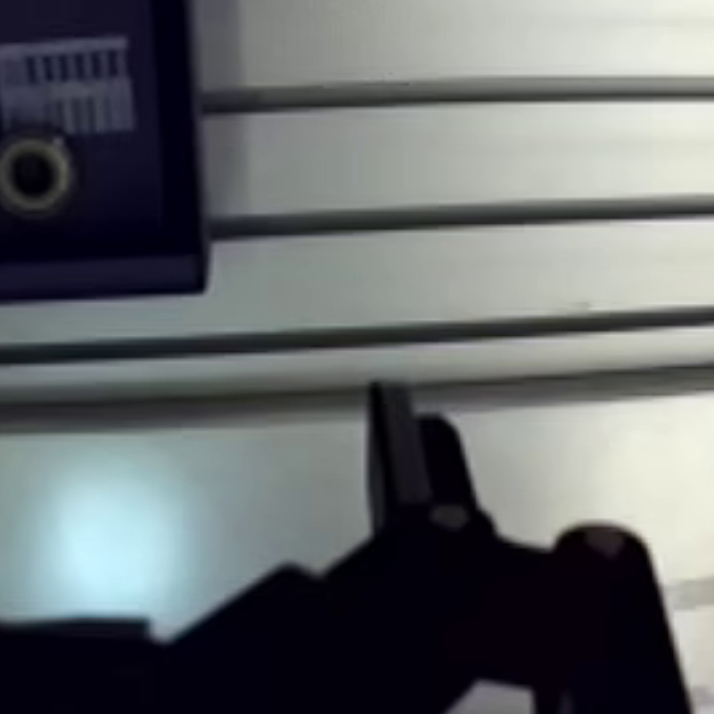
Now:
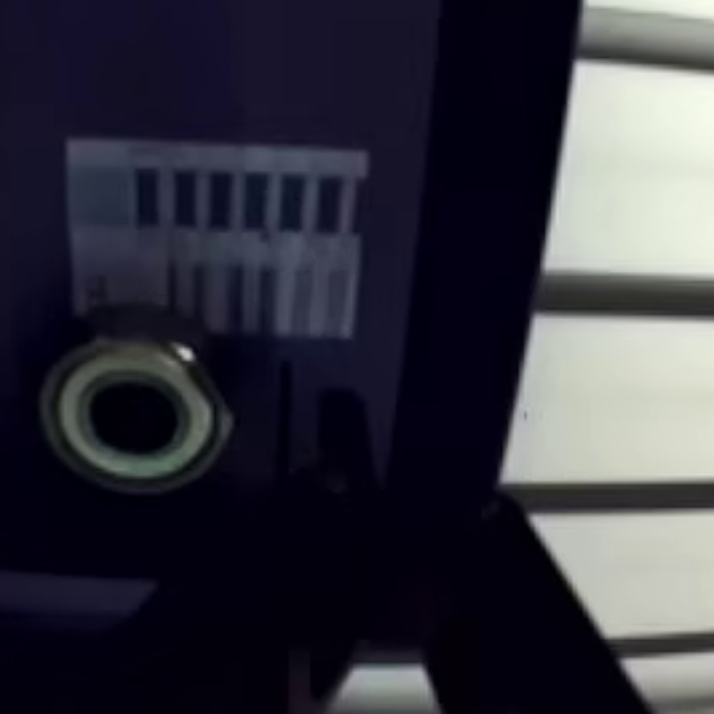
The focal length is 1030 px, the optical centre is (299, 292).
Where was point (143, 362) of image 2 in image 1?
[34, 144]
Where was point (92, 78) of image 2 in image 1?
[3, 17]
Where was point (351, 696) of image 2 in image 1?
[184, 378]
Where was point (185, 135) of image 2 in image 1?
[41, 36]
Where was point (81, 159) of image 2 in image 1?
[1, 54]
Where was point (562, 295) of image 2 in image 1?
[245, 104]
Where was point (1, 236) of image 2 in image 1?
out of view
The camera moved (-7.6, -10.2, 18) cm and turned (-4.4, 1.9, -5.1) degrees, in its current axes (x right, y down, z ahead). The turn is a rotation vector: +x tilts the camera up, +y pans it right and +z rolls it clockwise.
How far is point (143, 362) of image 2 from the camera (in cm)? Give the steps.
Match in image 1: (34, 144)
Lens distortion: too large to triangulate
Estimated depth ~ 17.4 cm
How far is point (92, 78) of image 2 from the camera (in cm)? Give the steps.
Match in image 1: (3, 17)
Lens distortion: too large to triangulate
Estimated depth ~ 16.1 cm
